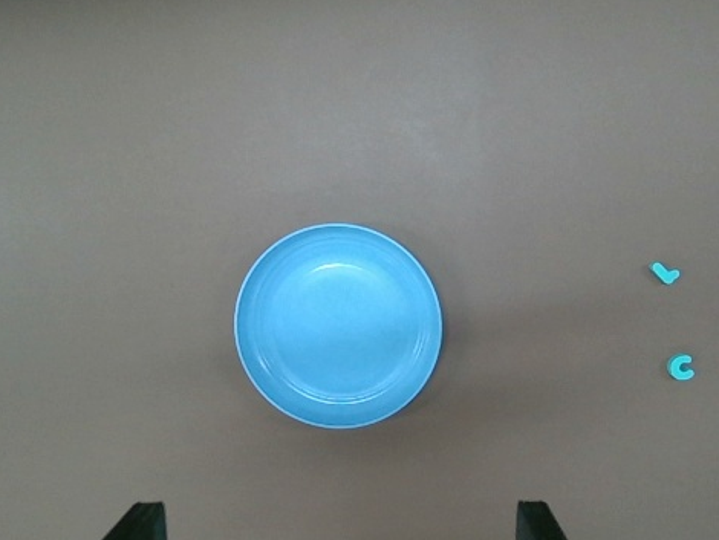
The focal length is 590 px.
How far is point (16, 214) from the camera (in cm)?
58.7
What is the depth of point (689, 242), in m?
0.56
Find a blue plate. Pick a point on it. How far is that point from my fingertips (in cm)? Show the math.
Where the fingertips would meet: pixel (343, 513), depth ≈ 16.4 cm
Blue plate: pixel (337, 323), depth ≈ 58.0 cm
Forward = object depth − fingertip depth = 58.0 − 16.4 = 41.6 cm
Right of the fingertips ≈ -3.2 cm
Down from the fingertips ≈ -2.9 cm
Straight-line distance = √(forward² + right² + down²) = √(41.6² + (-3.2)² + (-2.9)²) = 41.8 cm
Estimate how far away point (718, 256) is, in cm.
56.3
